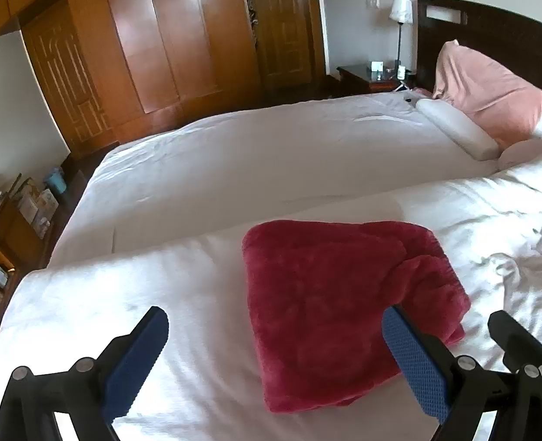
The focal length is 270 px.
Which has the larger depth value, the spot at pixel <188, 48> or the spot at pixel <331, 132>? The spot at pixel <188, 48>.
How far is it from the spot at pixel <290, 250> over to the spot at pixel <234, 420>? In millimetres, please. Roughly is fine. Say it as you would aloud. Two hundred sixty-six millimetres.
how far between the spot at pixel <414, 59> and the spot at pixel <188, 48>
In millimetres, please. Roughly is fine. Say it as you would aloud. One thousand eight hundred fifty-eight millimetres.
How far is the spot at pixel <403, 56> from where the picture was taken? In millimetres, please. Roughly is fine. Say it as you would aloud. One thousand two hundred twenty-seven millimetres.
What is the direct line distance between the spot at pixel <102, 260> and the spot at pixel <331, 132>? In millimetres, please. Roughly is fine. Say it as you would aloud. Nine hundred nineteen millimetres.
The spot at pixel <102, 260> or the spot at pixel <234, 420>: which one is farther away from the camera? The spot at pixel <102, 260>.
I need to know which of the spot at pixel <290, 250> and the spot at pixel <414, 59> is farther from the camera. The spot at pixel <414, 59>.
